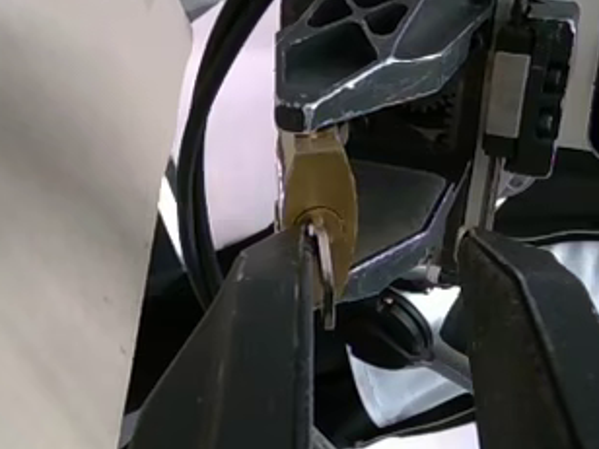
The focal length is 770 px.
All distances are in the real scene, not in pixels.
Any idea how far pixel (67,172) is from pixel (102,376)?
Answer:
I'd say 9.1cm.
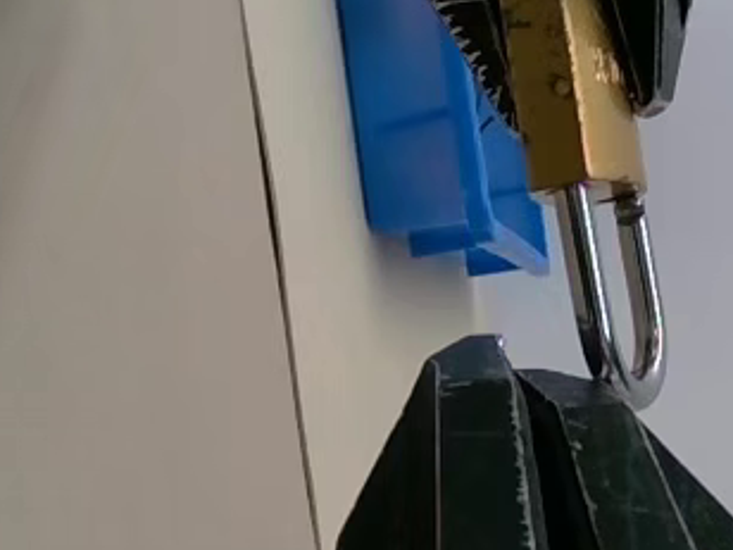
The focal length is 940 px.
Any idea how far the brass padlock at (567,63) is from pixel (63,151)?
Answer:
I'd say 14.3cm.
